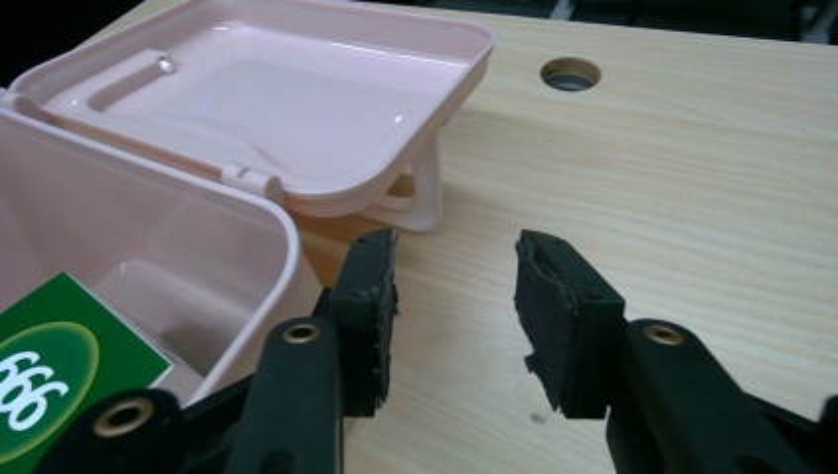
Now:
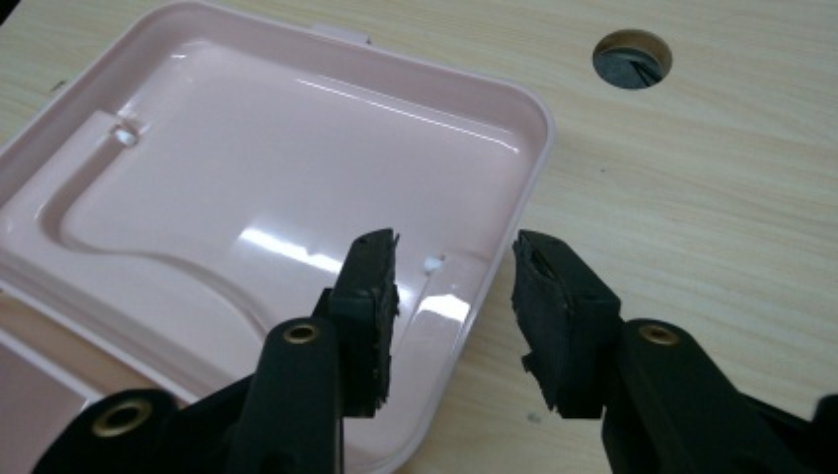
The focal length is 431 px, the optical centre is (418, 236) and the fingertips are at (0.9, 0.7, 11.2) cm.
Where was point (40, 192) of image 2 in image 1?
[93, 86]
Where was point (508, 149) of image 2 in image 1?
[461, 67]
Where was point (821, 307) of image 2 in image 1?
[734, 227]
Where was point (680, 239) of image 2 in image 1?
[614, 184]
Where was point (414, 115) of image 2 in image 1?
[392, 54]
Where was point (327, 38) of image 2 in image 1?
[330, 4]
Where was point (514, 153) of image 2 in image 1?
[465, 67]
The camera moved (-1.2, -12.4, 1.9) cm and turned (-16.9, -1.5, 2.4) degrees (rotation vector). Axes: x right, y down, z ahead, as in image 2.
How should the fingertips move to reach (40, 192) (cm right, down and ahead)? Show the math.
Match in image 1: (93, 86)
Lens distortion: small
Without the rotation = (93, 86) rotated by (16.9, 1.5, -2.4) degrees = (51, -56)
Parallax in y = -56 - 192 = -248 px
Pixels from centre = -56 - 236 = -292 px
Depth = (focal length * move down - pixels from centre * move ahead) / parallax = (431 * (-12.4) - (-292) * 1.9) / (-248) = (-5344.4 - (-554.8)) / (-248) = -4789.6 / (-248) = 19.3 cm
Right of the camera ~ -17.1 cm
Down from the camera ~ -2.0 cm
Offset = (right, down, depth) - fingertips = (-17.1, -2.0, 19.3) - (0.9, 0.7, 11.2) = (-18.0, -2.7, 8.1) cm
If I closed now, would that point be between the fingertips? no
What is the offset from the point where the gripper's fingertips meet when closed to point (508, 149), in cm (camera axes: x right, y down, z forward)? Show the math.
Match in image 1: (461, 67)
Lens distortion: small
Without the rotation = (461, 67) rotated by (16.9, 1.5, -2.4) degrees = (470, -108)
Parallax in y = -108 - 149 = -257 px
Pixels from centre = -108 - 236 = -344 px
Depth = (focal length * move down - pixels from centre * move ahead) / parallax = (431 * (-12.4) - (-344) * 1.9) / (-257) = (-5344.4 - (-653.6)) / (-257) = -4690.8 / (-257) = 18.3 cm
Right of the camera = (x - centre x) * depth / focal length = (508 - 418) * 18.3 / 431 = 3.8 cm
Down from the camera = (y - centre y) * depth / focal length = (149 - 236) * 18.3 / 431 = -3.7 cm
Offset = (right, down, depth) - fingertips = (3.8, -3.7, 18.3) - (0.9, 0.7, 11.2) = (2.9, -4.4, 7.1) cm
If I closed now, would that point be between the fingertips? no
